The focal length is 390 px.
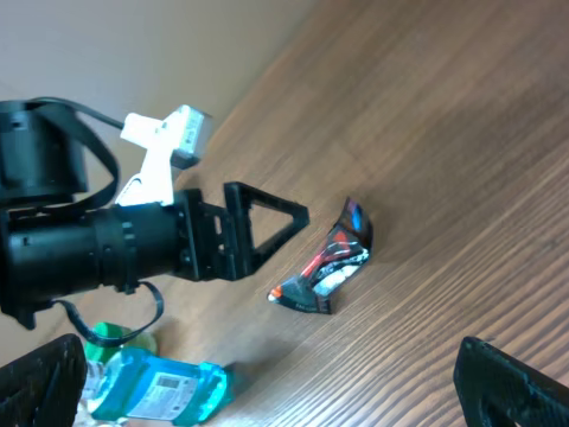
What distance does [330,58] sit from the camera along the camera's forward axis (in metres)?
0.57

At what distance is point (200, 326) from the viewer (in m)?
0.52

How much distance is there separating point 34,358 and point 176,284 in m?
0.55

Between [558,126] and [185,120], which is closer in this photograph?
[185,120]

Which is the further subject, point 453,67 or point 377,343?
point 453,67

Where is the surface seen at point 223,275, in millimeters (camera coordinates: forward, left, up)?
(260, 42, -42)

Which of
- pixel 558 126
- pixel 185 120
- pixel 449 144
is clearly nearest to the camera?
pixel 185 120

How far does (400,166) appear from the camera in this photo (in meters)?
0.40

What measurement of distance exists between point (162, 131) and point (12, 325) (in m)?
0.81

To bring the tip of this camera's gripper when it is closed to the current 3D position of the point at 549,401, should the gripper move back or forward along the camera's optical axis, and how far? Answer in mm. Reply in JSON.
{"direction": "back", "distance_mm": 29}

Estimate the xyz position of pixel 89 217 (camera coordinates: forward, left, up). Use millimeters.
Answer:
(248, 129, -3)

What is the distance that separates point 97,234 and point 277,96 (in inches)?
17.85

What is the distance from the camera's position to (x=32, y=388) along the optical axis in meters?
0.07

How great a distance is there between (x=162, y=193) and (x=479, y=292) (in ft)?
0.82

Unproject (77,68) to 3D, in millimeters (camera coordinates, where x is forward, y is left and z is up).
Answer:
(599, 332, 233)

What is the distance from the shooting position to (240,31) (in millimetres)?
657

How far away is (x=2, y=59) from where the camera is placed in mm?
556

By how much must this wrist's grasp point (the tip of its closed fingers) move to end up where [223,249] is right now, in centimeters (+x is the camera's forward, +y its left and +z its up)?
(16.6, 3.8, 1.0)

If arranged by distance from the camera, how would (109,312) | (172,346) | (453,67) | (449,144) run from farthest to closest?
(109,312) > (172,346) > (453,67) > (449,144)

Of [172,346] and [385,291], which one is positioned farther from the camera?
[172,346]

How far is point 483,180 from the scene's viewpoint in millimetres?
334

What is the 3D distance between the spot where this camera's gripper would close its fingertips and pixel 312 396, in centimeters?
29.8

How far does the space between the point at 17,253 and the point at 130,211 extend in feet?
0.23

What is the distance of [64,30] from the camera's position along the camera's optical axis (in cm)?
56.5

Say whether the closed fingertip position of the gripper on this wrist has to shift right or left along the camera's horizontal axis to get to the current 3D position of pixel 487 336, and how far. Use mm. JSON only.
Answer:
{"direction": "right", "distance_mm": 150}

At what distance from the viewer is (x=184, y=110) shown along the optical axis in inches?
11.09
